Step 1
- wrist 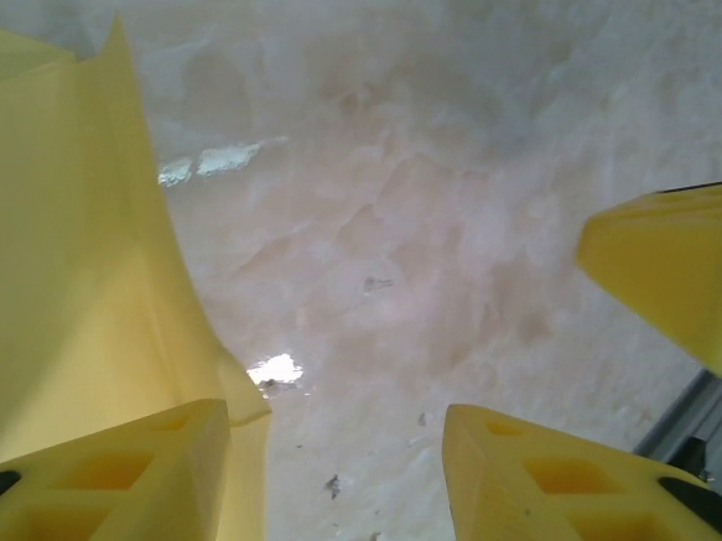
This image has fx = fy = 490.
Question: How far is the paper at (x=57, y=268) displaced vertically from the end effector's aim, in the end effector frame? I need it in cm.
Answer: Up by 1.3 centimetres.

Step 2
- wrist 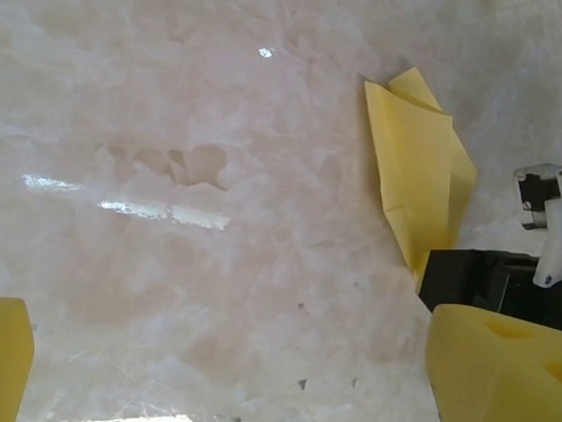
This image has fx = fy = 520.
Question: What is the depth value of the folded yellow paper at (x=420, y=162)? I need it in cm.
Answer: 39.8 centimetres.

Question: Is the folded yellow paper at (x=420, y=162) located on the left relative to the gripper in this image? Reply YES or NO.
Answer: NO.

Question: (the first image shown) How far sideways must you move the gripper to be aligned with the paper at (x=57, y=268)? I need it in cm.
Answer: Left by 7.1 centimetres.

